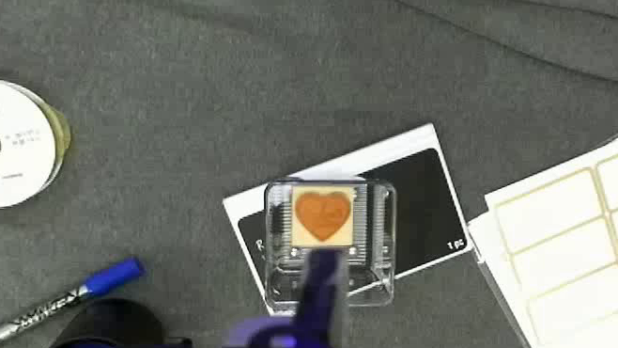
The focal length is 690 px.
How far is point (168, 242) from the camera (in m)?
0.596
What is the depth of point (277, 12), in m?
0.574
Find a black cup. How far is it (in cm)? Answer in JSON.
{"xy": [115, 322], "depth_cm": 53.8}
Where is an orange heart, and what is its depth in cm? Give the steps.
Pixel: (323, 209)
Edges: (305, 227), (340, 192)
Size in pixels = sqrt((340 - 305)**2 + (227 - 192)**2) = 49 px
Physical size ~ 4.1 cm
Depth = focal length * physical size / size in pixels = 690 * 4.1 / 49 = 57.7 cm
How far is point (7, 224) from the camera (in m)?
0.572
